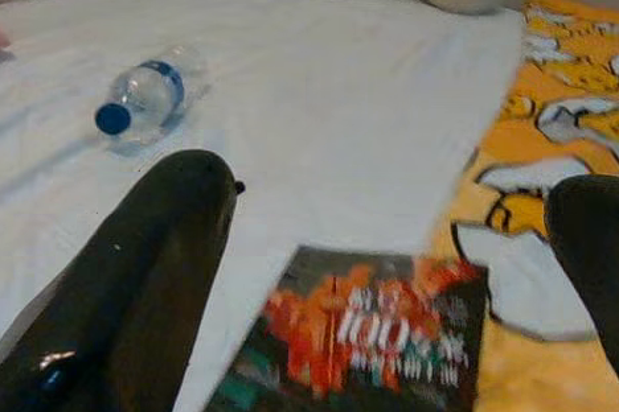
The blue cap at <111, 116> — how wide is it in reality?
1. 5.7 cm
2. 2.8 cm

2

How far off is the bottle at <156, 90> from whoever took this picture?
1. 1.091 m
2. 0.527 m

2

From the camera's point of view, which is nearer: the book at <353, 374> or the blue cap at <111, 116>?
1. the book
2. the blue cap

1

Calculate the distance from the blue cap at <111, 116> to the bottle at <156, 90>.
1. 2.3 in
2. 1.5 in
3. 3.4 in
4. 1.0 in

1

